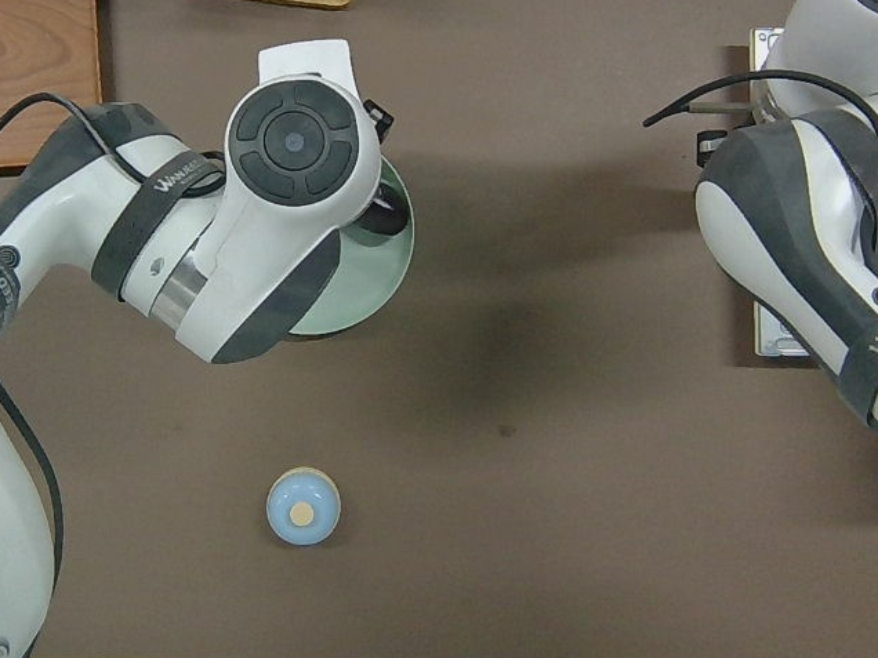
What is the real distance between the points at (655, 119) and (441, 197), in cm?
20.5
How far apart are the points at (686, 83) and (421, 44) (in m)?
0.244
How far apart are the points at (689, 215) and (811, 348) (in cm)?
36.7
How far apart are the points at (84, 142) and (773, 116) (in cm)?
44.0
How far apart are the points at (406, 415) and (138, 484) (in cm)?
24.5
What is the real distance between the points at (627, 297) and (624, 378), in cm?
7.3
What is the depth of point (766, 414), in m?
0.841
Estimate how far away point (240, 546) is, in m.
0.827
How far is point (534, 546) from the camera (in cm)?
83.1
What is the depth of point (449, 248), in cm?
84.9
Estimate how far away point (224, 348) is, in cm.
54.0
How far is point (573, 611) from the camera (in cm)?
82.0
